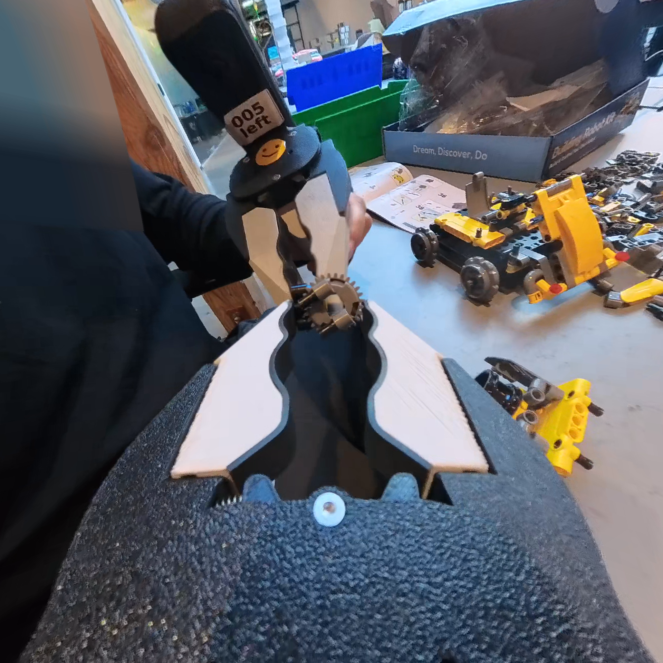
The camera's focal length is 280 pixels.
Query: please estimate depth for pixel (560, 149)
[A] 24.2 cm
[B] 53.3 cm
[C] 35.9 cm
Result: C
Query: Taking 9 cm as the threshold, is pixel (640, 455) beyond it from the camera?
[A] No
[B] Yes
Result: B
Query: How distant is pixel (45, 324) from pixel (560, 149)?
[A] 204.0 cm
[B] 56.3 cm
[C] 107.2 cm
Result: B
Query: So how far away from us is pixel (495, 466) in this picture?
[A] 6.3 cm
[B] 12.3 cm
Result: A
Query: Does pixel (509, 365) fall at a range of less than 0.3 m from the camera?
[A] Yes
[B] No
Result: A
